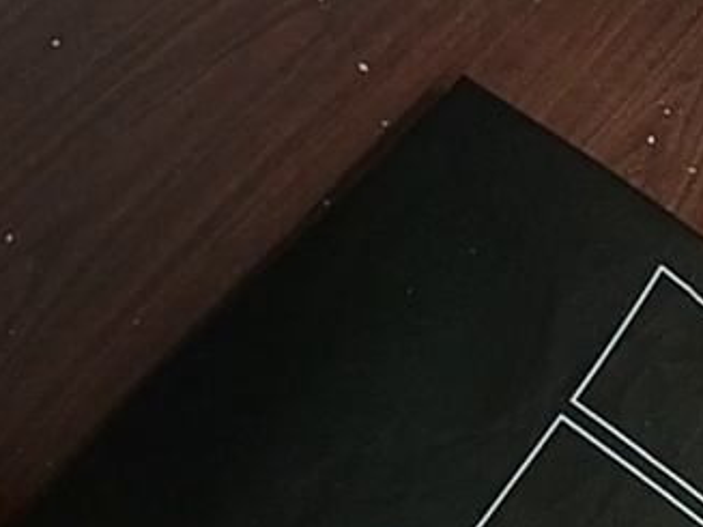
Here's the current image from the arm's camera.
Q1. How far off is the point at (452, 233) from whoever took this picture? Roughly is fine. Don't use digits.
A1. Three hundred fourteen millimetres.

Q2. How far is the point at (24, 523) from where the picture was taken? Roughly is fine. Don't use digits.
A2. Two hundred seventy-seven millimetres.

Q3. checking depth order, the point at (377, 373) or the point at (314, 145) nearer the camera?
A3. The point at (377, 373).

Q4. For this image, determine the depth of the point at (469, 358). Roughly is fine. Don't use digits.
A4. Two hundred ninety-six millimetres.

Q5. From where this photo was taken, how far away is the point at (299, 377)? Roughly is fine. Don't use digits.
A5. Two hundred ninety-seven millimetres.

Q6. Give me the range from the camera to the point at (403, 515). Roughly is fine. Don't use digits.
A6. Two hundred seventy-five millimetres.

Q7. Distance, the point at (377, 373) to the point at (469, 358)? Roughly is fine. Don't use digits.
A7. Thirty-nine millimetres.

